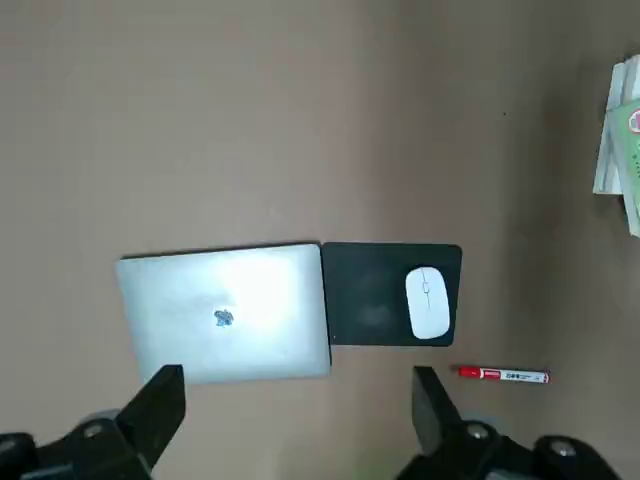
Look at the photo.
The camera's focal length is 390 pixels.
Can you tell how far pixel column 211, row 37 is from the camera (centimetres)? 51.6 cm
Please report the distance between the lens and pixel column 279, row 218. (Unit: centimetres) 56.8 cm
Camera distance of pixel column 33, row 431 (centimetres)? 65.2 cm
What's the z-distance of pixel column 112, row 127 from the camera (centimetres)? 54.2 cm
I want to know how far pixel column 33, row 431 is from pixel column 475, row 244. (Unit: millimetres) 786 mm
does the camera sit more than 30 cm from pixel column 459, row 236 yes
